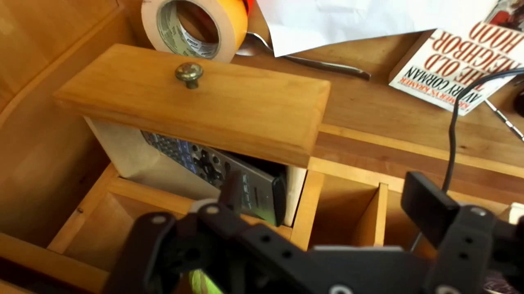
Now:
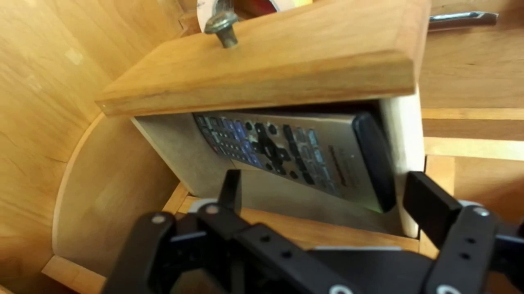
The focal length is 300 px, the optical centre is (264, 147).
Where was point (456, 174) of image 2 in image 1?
[323, 185]
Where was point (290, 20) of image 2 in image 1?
[240, 80]
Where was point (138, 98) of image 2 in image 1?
[104, 111]
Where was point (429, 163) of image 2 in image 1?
[308, 176]
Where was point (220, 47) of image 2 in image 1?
[183, 85]
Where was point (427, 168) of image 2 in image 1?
[308, 181]
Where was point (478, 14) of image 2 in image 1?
[359, 71]
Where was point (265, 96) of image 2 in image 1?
[219, 144]
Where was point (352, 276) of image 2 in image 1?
on the gripper
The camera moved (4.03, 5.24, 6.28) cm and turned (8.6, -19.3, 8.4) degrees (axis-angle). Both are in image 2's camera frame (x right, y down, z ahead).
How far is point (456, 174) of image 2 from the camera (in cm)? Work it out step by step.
Same point in image 1: (323, 185)
Lens distortion: small
With the camera's turn undone = (323, 185) rotated by (-8.6, 19.3, -8.4) degrees = (454, 222)
Shift in y = 222 − 174 = 48 px
Pixels from centre = 222 − 147 = 75 px
Depth = (focal length × move down − pixels from centre × move ahead) / shift = (300 × 5.24 − 75 × 6.28) / 48 = (1572 − 471) / 48 = 1101 / 48 = 22.9 cm
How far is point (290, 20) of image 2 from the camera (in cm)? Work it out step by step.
Same point in image 1: (240, 80)
Lens distortion: small
With the camera's turn undone = (240, 80) rotated by (-8.6, 19.3, -8.4) degrees = (336, 122)
Shift in y = 122 − 20 = 102 px
Pixels from centre = 122 − 147 = -25 px
Depth = (focal length × move down − pixels from centre × move ahead) / shift = (300 × 5.24 − (-25) × 6.28) / 102 = (1572 − (-157)) / 102 = 1729 / 102 = 17.0 cm
